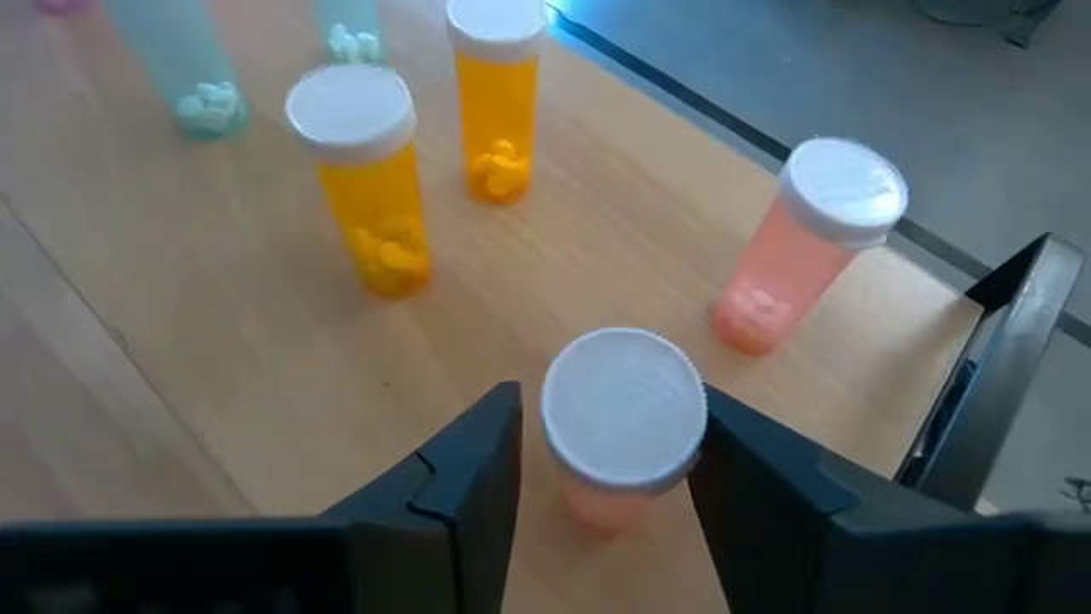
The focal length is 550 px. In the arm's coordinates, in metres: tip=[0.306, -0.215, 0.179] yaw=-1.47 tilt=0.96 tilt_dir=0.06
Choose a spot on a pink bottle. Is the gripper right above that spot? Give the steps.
Pink bottle: at (621, 415)
Where the gripper would land: (610, 401)
Error right in the image ≈ -0.002 m
Error up in the image ≈ -0.012 m
Image right, in the arm's axes = (cos(yaw), sin(yaw)) = (cos(-1.47), sin(-1.47)) = (0.101, -0.995)
Image up, in the arm's axes = (-sin(yaw), cos(yaw)) = (0.995, 0.101)
Move = error right × image right + error up × image up = -0.002 × (0.101, -0.995) + (-0.012) × (0.995, 0.101) = (-0.012, 0.001) m
New position = tip + move = (0.306, -0.215) + (-0.012, 0.001) = (0.294, -0.214) m
Length of the move = √((-0.012)² + 0.001²) = 0.012 m
Lined up (within 0.02 m)? 0.012 < 0.02, so yes
